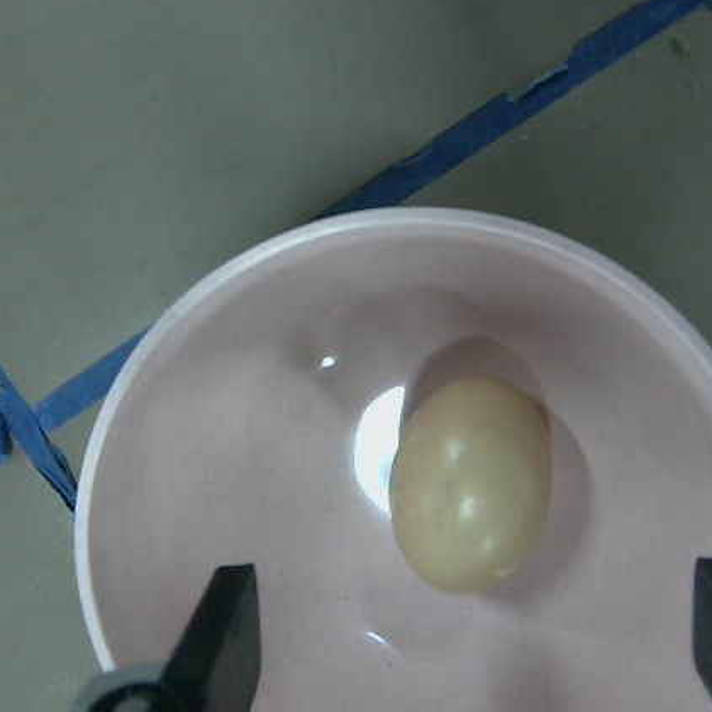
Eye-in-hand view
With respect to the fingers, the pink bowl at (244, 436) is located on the left.
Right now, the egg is 3.6 cm from the gripper tips.
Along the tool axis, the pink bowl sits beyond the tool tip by 5.3 cm.
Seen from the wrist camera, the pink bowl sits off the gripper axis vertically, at 1.7 cm up.
